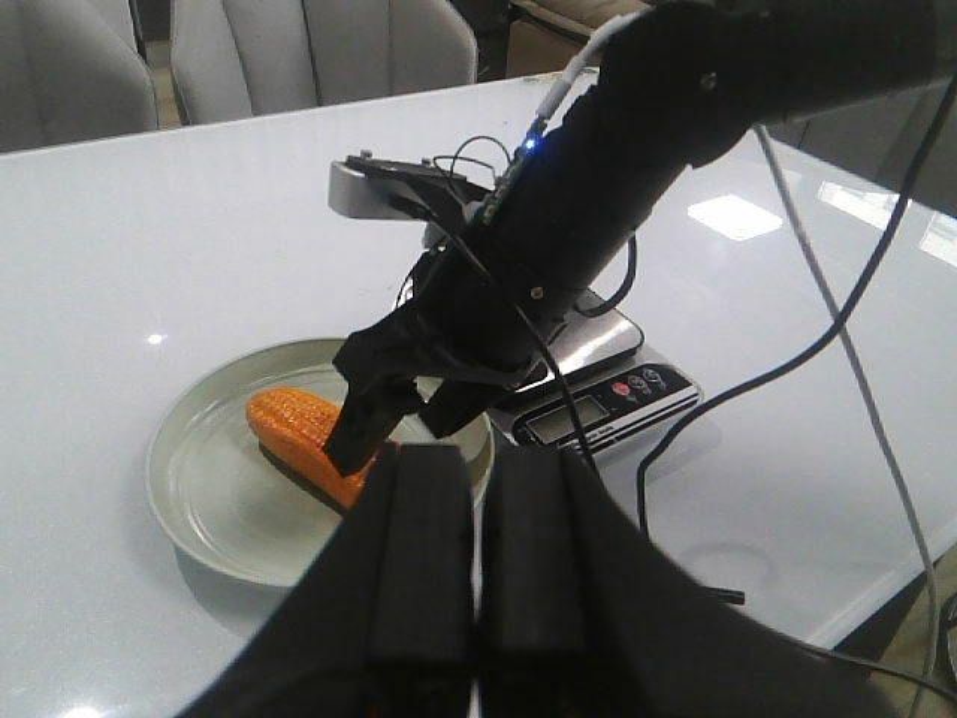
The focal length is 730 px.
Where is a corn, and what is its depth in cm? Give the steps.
Position in the image: (290, 419)
Endpoints: (289, 467), (335, 406)
Size in the image = sqrt((335 - 289)**2 + (467 - 406)**2) = 76 px
Physical size ~ 4.3 cm
Depth = focal length * physical size / size in the image = 730 * 4.3 / 76 = 41.3 cm
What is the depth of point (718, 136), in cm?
27.3
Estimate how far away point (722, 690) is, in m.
0.060
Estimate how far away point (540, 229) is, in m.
0.306
